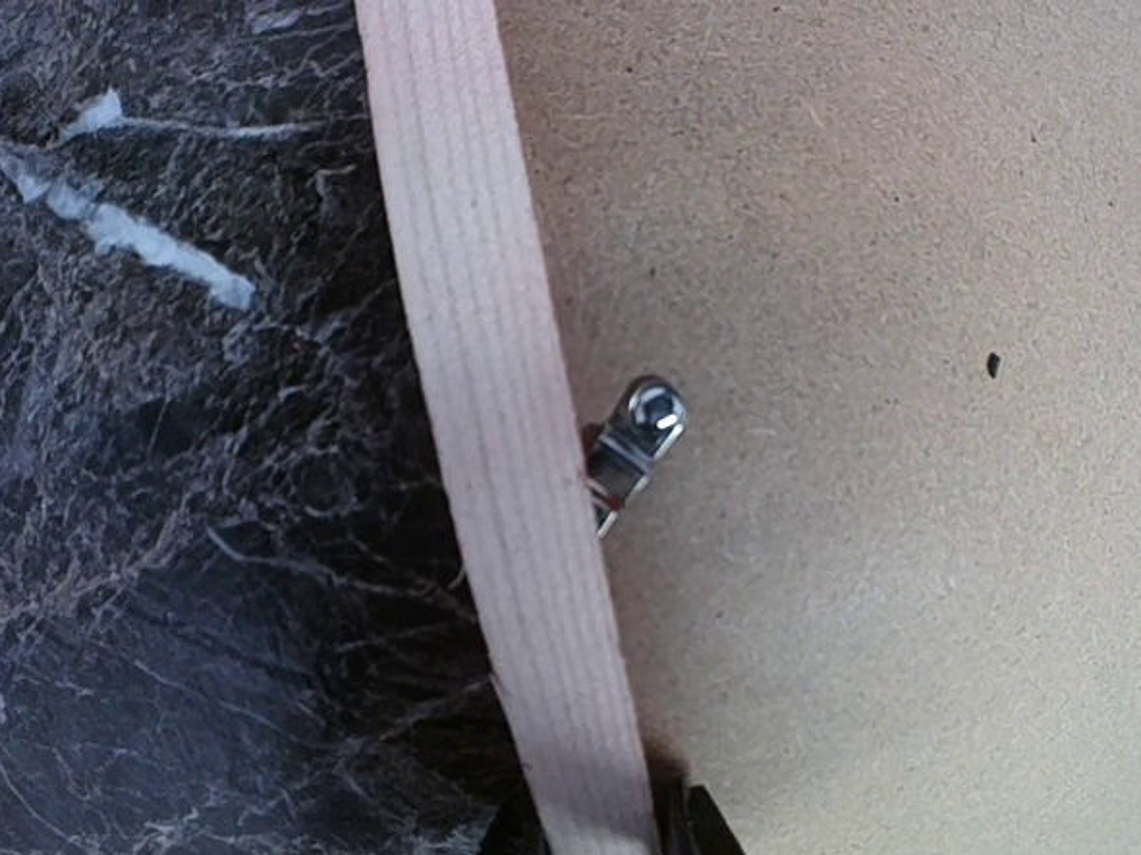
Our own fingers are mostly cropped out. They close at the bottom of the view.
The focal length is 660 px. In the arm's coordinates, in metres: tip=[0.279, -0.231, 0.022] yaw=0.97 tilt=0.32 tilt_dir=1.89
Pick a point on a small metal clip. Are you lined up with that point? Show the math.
Small metal clip: at (640, 435)
Spot straight below the gripper: (609, 816)
Gap right in the picture ≈ 0.005 m
Gap up in the picture ≈ 0.058 m
Picture right, in the arm's axes = (cos(yaw), sin(yaw)) = (cos(0.97), sin(0.97)) = (0.565, 0.825)
Picture up, in the arm's axes = (-sin(yaw), cos(yaw)) = (-0.825, 0.565)
Move = gap right * picture right + gap up * picture up = 0.005 * (0.565, 0.825) + 0.058 * (-0.825, 0.565) = (-0.045, 0.037) m
New position = tip + move = (0.279, -0.231) + (-0.045, 0.037) = (0.234, -0.194) m
Distance to move = sqrt((-0.045)^2 + 0.037^2) = 0.058 m
Lined up (within 0.02 m)? 0.058 >= 0.02, so no
